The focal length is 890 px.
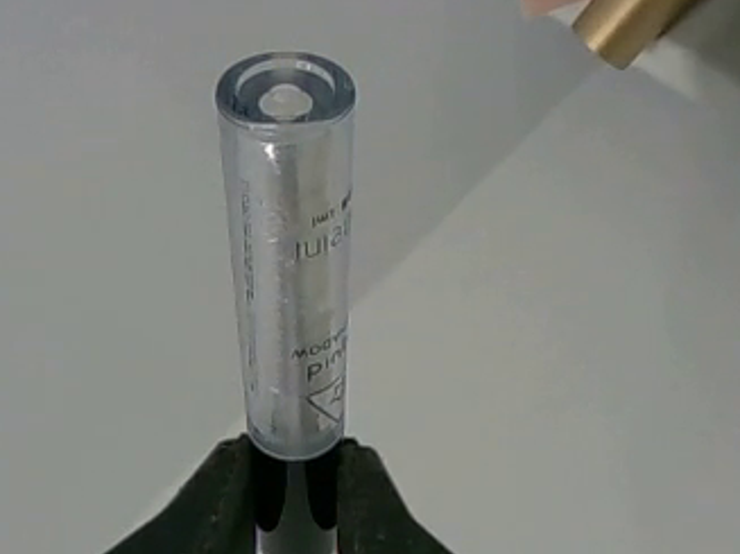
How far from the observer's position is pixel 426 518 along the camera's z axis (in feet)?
1.489

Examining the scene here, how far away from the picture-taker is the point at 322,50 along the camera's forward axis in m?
0.413

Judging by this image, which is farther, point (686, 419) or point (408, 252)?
point (408, 252)

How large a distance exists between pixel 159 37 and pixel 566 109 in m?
0.260

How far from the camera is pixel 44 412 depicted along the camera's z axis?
44.4 cm

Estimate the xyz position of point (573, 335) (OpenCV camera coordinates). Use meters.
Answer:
(0.106, 0.031, 0.465)

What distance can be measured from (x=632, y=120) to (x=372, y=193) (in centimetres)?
15.2

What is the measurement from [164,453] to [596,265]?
270 mm

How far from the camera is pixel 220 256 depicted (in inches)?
17.82

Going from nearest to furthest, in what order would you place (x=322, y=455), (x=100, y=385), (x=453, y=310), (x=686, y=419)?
(x=322, y=455)
(x=686, y=419)
(x=100, y=385)
(x=453, y=310)

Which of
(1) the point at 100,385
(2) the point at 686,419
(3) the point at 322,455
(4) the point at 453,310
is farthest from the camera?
(4) the point at 453,310

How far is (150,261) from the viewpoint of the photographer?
428 millimetres

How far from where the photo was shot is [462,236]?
520 millimetres

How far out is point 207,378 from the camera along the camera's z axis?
0.502 m

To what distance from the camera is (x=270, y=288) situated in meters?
0.111

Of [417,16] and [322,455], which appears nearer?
[322,455]

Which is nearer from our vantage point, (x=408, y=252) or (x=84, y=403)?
(x=84, y=403)

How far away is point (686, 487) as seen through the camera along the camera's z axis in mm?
409

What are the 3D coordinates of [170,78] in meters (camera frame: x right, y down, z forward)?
(-0.083, -0.083, 0.375)

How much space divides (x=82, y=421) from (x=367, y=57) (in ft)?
0.783

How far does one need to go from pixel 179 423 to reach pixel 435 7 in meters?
0.269

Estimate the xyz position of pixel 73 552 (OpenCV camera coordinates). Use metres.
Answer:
(-0.178, 0.166, 0.515)

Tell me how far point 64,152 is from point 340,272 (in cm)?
28.6
